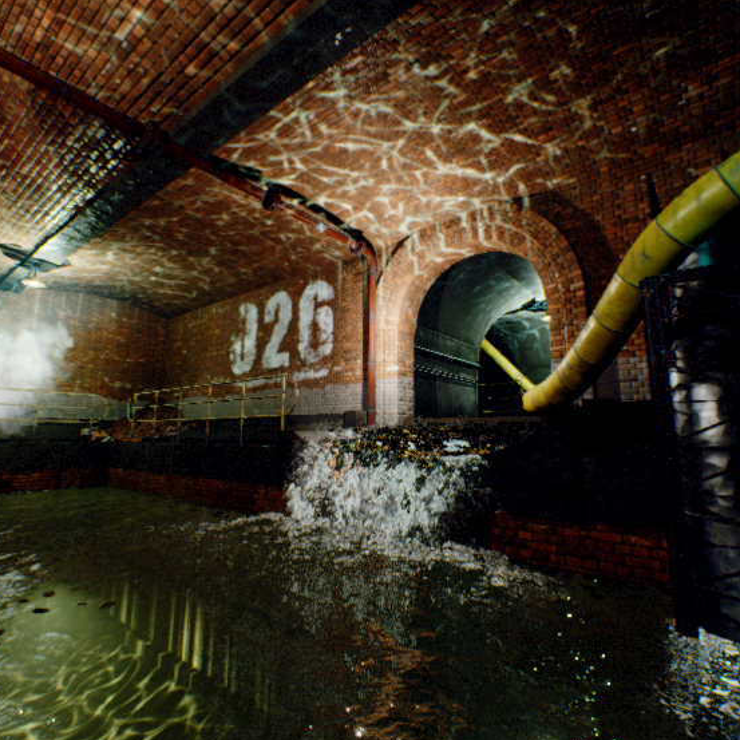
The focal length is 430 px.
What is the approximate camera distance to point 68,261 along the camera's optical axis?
35.6 ft

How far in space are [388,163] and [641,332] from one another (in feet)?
15.9

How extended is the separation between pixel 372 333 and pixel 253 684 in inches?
264

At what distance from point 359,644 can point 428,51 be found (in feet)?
26.0

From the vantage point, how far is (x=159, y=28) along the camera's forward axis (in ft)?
15.4

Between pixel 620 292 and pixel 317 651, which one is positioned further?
pixel 317 651

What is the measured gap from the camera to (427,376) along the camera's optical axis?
11.4m

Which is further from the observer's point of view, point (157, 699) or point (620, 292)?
point (157, 699)

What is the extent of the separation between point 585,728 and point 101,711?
859cm

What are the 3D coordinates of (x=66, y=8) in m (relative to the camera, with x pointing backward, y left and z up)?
(-4.62, 3.29, 3.93)

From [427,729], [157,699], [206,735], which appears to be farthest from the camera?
[157,699]

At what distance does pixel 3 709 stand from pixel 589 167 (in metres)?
14.7

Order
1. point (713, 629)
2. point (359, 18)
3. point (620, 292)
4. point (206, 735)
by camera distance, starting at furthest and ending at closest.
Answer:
point (206, 735), point (359, 18), point (620, 292), point (713, 629)

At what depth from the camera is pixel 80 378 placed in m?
13.9

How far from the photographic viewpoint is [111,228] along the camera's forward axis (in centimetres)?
903

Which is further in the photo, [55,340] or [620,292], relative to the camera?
[55,340]

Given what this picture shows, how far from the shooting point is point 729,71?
5.18m

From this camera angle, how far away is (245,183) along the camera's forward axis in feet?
22.8

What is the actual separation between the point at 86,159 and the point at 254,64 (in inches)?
153

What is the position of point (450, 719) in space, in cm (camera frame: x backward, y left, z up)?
(-538, -100, -431)

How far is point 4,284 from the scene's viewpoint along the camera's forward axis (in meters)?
12.0

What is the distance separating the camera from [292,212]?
25.4ft

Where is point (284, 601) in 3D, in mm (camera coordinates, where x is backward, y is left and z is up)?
(-7198, 1409, -3818)
